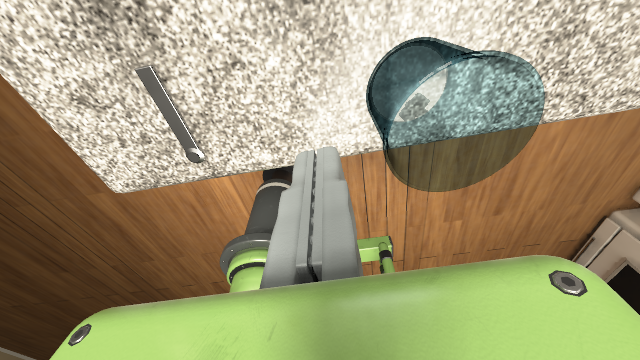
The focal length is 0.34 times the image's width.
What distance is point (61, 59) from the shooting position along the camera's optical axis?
0.798 ft

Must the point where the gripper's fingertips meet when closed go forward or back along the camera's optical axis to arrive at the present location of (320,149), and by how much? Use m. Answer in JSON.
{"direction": "back", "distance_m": 0.024}

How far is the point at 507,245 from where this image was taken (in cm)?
195.9

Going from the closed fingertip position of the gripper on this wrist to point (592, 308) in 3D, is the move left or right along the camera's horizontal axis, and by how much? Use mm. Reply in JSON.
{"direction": "right", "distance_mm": 39}

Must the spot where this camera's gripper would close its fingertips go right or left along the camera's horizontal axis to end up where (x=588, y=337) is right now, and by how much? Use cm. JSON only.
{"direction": "right", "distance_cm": 3.6}

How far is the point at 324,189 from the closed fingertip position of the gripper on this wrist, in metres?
0.058

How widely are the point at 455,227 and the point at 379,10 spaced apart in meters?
1.942

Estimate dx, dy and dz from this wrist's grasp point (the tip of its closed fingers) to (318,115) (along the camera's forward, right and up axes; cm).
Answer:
(13.9, -0.2, 5.9)

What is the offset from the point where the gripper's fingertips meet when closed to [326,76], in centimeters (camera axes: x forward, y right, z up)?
(11.2, 0.7, 9.5)

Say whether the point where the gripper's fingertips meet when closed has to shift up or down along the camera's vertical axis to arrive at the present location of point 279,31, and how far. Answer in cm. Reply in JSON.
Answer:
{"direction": "up", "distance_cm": 12.7}

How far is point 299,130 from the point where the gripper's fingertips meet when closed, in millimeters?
159

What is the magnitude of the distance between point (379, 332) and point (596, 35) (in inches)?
14.82

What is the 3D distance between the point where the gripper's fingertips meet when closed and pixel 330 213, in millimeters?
71

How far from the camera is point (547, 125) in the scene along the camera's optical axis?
129.9cm

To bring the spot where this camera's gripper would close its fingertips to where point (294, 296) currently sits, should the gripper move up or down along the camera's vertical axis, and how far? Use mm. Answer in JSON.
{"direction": "down", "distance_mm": 42}

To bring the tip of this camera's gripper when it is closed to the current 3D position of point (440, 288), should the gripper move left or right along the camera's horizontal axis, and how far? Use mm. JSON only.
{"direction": "right", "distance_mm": 20}

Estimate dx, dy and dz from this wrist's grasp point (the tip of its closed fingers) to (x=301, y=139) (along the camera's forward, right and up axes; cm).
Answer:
(15.9, -2.5, 3.4)

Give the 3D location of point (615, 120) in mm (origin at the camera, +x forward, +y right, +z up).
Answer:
(1288, 1618, 326)

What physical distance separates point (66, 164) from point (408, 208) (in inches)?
85.97

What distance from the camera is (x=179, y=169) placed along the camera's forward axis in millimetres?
330
